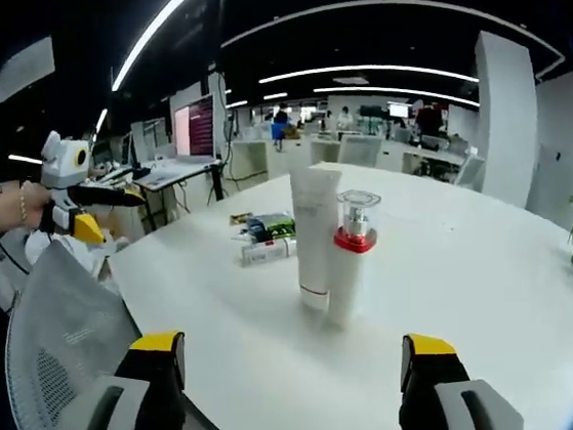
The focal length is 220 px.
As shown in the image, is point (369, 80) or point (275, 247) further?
point (369, 80)

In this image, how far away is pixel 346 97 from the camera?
518.8 centimetres

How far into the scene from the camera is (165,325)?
25.4 centimetres

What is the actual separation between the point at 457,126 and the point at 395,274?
5.837 m

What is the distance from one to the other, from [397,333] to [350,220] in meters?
0.170

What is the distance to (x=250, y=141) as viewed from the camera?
336.9 centimetres

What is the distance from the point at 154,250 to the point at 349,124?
19.555 ft

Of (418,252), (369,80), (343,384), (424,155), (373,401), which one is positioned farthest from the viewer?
(369,80)

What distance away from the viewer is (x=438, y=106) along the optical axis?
394.9cm

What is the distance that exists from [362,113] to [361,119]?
0.185 m

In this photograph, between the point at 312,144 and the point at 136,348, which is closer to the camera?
the point at 136,348

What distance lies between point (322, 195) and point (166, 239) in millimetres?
466

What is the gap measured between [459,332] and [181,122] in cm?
107.9

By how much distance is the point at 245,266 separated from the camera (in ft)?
1.257

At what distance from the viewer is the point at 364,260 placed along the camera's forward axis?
0.197 meters

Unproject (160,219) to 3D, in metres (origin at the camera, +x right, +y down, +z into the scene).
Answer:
(-1.285, 0.021, 1.941)

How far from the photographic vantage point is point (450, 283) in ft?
0.936

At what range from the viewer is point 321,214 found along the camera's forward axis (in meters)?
0.224

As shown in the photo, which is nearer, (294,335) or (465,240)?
(294,335)

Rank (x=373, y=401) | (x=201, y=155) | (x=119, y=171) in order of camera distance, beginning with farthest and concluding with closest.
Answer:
(x=119, y=171), (x=201, y=155), (x=373, y=401)

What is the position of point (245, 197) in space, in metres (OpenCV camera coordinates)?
(-0.144, -0.064, 0.753)

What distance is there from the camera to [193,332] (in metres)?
0.247

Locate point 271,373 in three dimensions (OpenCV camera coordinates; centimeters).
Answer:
(-1.7, 17.5, 19.3)
